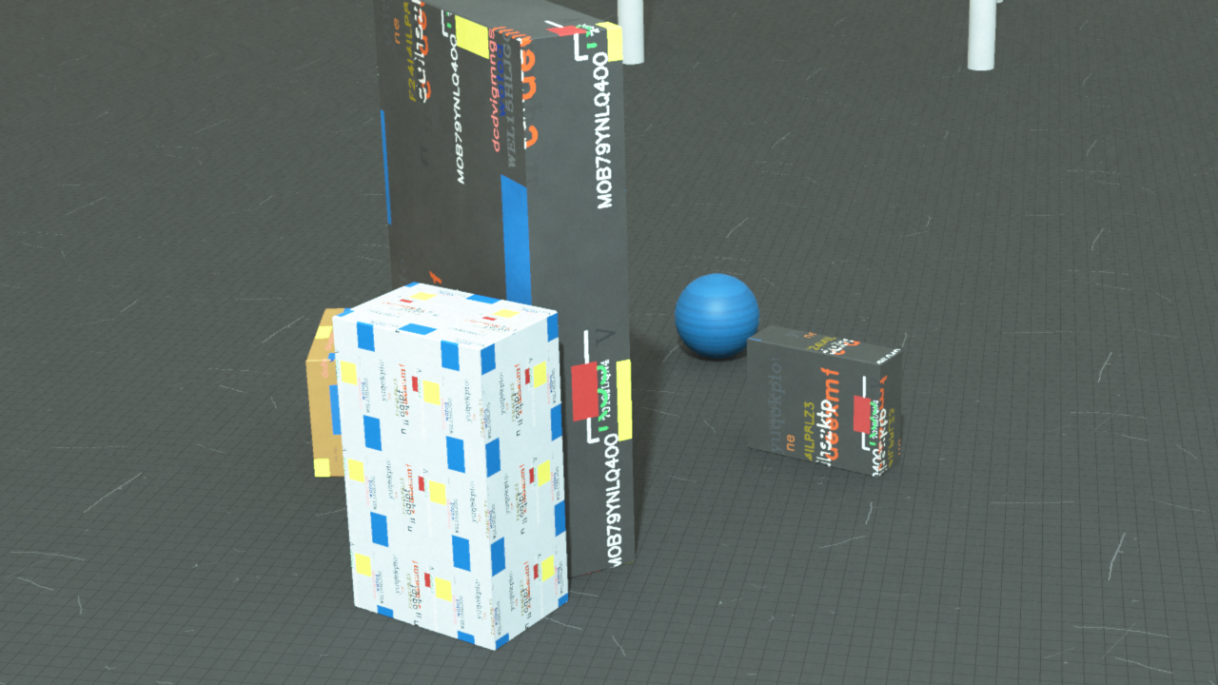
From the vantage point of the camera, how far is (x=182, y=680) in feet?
3.20

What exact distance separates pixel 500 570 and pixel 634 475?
0.714 ft

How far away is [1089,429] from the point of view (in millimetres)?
1234

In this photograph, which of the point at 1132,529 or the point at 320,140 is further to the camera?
the point at 320,140

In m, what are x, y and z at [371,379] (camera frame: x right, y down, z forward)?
(-0.115, 0.018, 0.985)

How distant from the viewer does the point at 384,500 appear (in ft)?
3.30

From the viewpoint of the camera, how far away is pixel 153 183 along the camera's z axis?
182.6cm

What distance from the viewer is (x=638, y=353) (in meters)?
1.38

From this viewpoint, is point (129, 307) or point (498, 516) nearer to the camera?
point (498, 516)

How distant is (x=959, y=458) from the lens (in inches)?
47.21

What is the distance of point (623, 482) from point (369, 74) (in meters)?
1.25

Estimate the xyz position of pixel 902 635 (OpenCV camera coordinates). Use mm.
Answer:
(144, 143, 998)

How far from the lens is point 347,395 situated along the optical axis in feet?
3.27

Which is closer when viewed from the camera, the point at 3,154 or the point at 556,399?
the point at 556,399

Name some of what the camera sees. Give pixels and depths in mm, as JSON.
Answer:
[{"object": "box", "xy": [824, 400], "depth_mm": 1179}]

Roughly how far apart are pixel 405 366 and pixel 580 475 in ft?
0.42

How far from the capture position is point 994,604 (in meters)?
1.02

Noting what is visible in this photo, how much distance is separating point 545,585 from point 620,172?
209 mm
